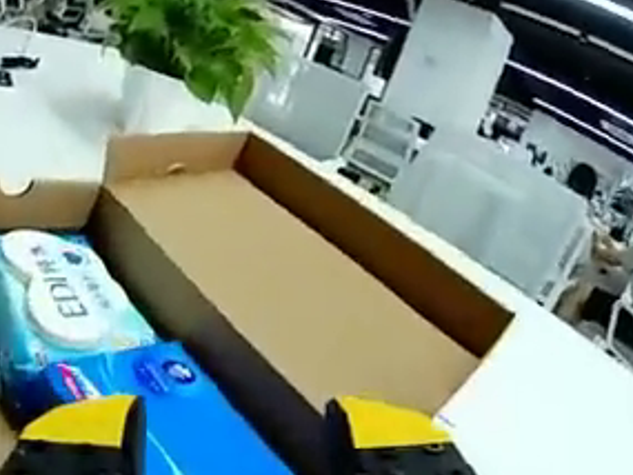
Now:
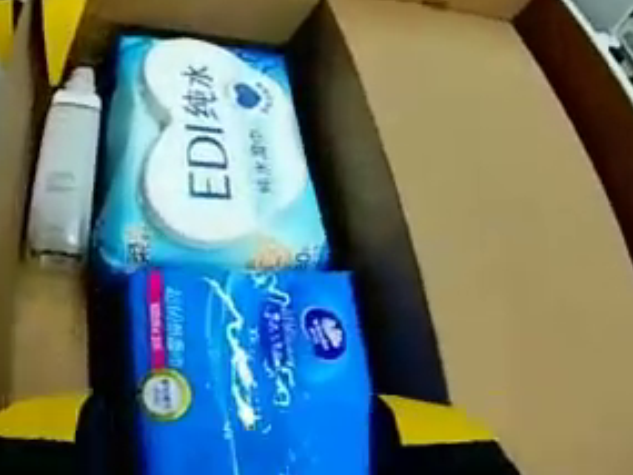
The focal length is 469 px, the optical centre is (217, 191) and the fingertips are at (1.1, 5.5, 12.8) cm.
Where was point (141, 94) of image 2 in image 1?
[5, 268]
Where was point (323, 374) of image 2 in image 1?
[188, 391]
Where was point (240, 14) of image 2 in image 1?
[51, 209]
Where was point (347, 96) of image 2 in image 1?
[138, 245]
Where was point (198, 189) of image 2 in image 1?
[66, 313]
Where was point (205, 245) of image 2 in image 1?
[82, 343]
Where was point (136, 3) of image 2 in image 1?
out of view
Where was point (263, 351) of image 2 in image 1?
[146, 387]
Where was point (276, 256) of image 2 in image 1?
[128, 343]
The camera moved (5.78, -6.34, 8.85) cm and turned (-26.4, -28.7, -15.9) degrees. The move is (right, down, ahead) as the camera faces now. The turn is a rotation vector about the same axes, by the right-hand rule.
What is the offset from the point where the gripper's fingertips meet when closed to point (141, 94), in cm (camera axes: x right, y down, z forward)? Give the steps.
Match in image 1: (5, 268)
Lens distortion: too large to triangulate
Estimated depth ≈ 21.5 cm
Right of the camera ≈ -3.6 cm
Down from the camera ≈ -4.6 cm
From the fingertips = (right, down, depth) − fingertips = (-3.6, -4.6, 21.5) − (1.1, 5.5, 12.8) = (-4.7, -10.1, 8.7) cm
Between the fingers? no
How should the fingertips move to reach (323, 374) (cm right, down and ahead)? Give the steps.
Match in image 1: (188, 391)
Lens distortion: large, but it has little effect on this depth
Corrected for the turn = (188, 391) rotated by (26.4, 28.7, 15.9) degrees = (405, 187)
Shift in y = 187 − 374 = -187 px
Pixels from centre = 187 − 191 = -4 px
Depth = (focal length × move down − pixels from centre × move ahead) ÷ shift = (469 × (-6.34) − (-4) × 8.85) ÷ (-187) = (-2973.46 − (-35.4)) ÷ (-187) = -2938.06 ÷ (-187) = 15.7 cm
Right of the camera ≈ 3.8 cm
Down from the camera ≈ 6.6 cm
From the fingertips = (right, down, depth) − fingertips = (3.8, 6.6, 15.7) − (1.1, 5.5, 12.8) = (2.7, 1.1, 2.9) cm
Between the fingers? no
